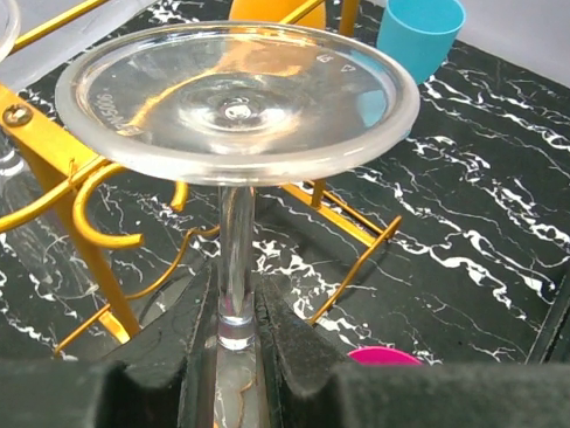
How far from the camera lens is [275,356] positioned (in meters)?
0.084

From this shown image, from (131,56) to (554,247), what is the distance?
56.4 cm

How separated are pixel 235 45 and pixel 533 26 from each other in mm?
754

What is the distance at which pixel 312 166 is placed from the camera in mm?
72

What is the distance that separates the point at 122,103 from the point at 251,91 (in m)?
0.027

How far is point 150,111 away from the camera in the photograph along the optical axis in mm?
86

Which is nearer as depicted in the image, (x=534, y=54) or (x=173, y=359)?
(x=173, y=359)

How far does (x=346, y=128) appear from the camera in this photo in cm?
8.7

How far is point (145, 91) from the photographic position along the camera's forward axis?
9.1cm

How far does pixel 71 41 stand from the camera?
660mm

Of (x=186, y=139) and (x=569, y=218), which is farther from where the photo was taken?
(x=569, y=218)

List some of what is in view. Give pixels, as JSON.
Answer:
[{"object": "clear wine glass", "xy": [234, 101]}]

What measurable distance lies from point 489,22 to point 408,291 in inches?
19.34

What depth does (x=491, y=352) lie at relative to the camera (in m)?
0.466

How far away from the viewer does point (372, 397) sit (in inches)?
1.29

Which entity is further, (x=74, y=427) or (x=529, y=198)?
(x=529, y=198)

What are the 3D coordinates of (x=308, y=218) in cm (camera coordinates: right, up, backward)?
(2.7, -0.5, -53.5)

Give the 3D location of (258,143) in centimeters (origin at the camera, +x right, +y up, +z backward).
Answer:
(-0.5, 1.3, -8.5)
